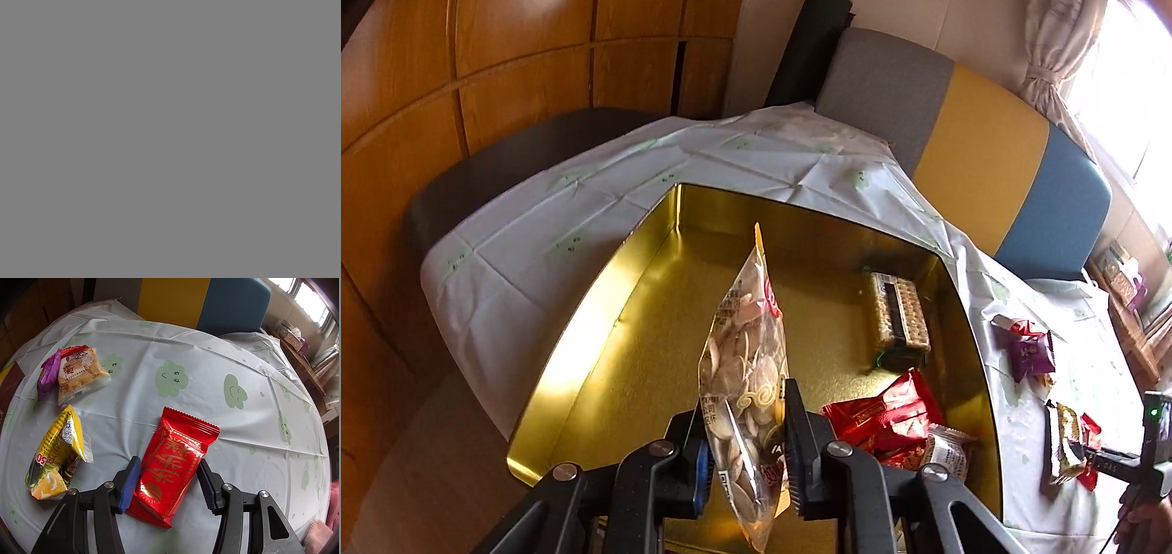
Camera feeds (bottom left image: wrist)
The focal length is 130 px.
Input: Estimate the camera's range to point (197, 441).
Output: about 12.2 centimeters
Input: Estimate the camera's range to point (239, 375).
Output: about 19.2 centimeters
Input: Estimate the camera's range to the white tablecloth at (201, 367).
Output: about 18.2 centimeters
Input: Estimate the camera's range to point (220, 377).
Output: about 18.0 centimeters
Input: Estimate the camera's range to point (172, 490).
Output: about 9.8 centimeters
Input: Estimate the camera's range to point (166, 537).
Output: about 8.9 centimeters
